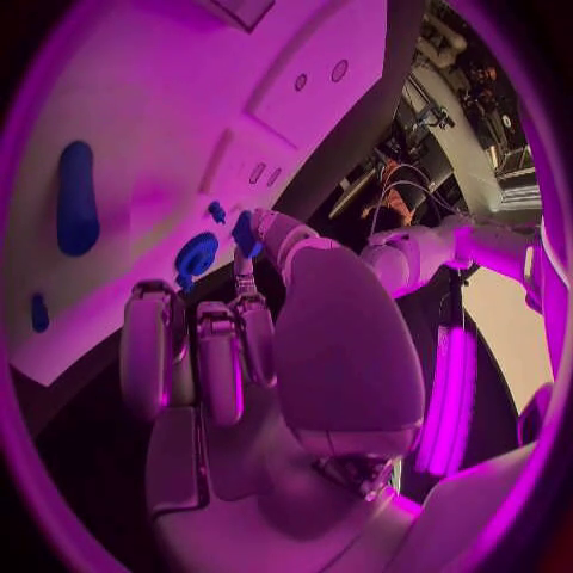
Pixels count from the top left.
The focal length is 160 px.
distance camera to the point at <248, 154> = 127mm
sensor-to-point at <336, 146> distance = 242mm
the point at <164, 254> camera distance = 145mm
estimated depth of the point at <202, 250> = 179mm
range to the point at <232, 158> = 116mm
